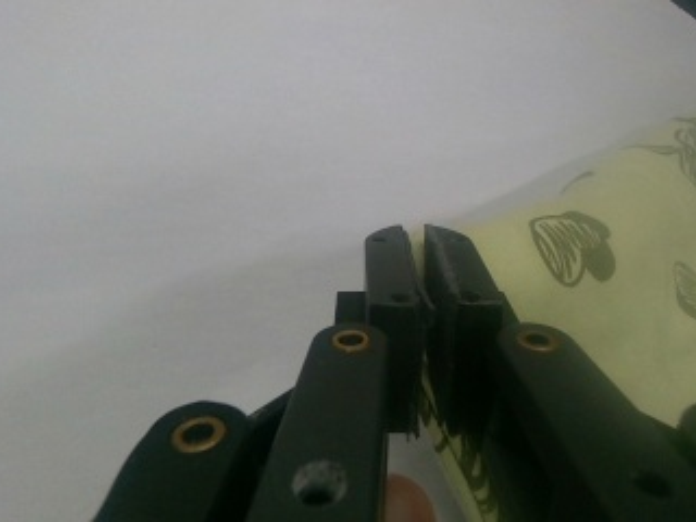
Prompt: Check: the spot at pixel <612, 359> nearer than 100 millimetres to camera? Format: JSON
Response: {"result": false}

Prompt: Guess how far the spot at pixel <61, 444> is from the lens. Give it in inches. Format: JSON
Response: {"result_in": 4.7}

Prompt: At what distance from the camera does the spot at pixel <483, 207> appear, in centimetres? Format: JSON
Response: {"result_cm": 20.0}

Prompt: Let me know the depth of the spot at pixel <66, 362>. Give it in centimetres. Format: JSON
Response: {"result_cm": 13.0}

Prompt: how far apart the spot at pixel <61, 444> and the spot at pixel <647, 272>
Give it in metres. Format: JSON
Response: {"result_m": 0.218}

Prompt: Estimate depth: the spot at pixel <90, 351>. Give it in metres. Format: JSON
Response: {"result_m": 0.133}

